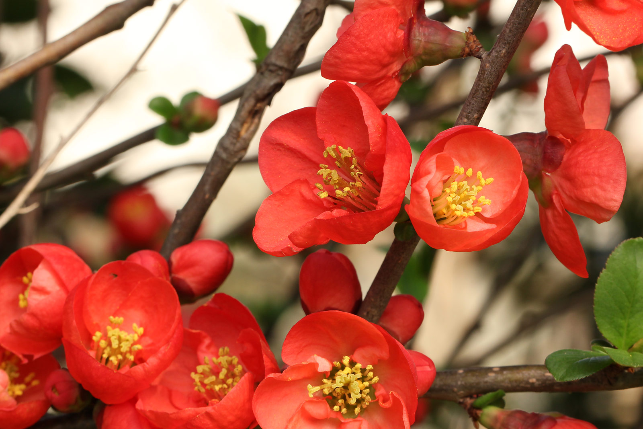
Question: Please tell me the depth of the red petal located at (562,236) as seen from the camera. Answer in a sentence.
Answer: Looking through the camera, the red petal located at (562,236) is about 16.1 centimeters away.

Question: I need the actual distance from the red flower bud located at (328,283) to the red petal located at (562,236), not the on-screen one. Answer in a sentence.
Answer: From the red flower bud located at (328,283) to the red petal located at (562,236) it is 4.5 centimeters.

Question: Guess how far the red flower bud located at (328,283) is from the lens. Answer in a sentence.
Answer: The distance from the camera to the red flower bud located at (328,283) is 16.9 centimeters.

Question: I want to know how far the small green leaf located at (575,363) is from the camera. Answer in a sentence.
Answer: Measured from the camera, the small green leaf located at (575,363) is 15.9 centimeters away.

Question: How much deeper does the point at (182,275) sit in the image than the flower center located at (347,387)? Answer in a sentence.
Answer: In this image, the point at (182,275) is behind the flower center located at (347,387) by roughly 2.5 centimeters.

